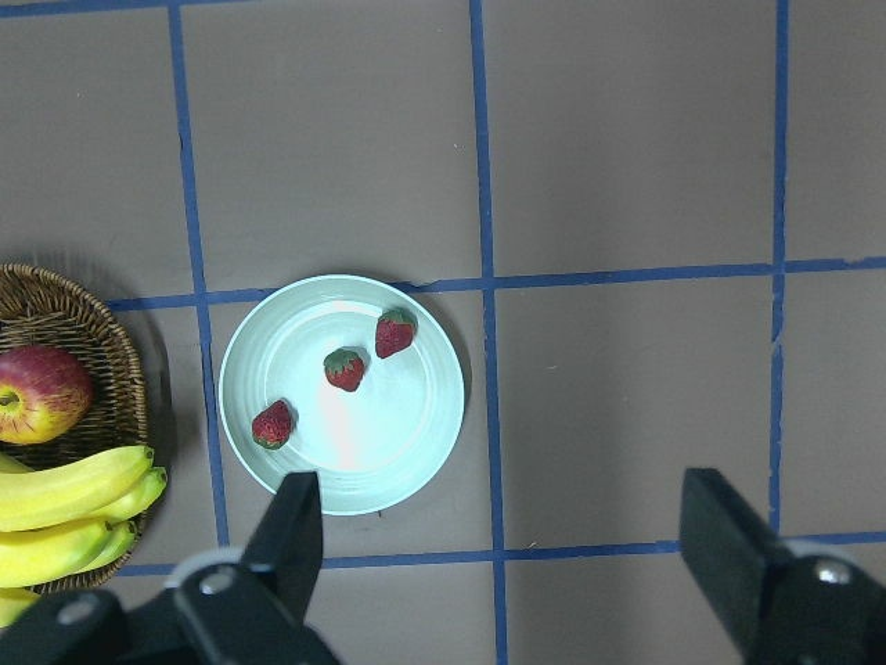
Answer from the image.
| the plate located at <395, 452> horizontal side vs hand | left |
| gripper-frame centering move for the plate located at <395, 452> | left 6.9 centimetres and down 14.2 centimetres |
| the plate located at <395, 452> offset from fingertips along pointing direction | 36.3 centimetres |
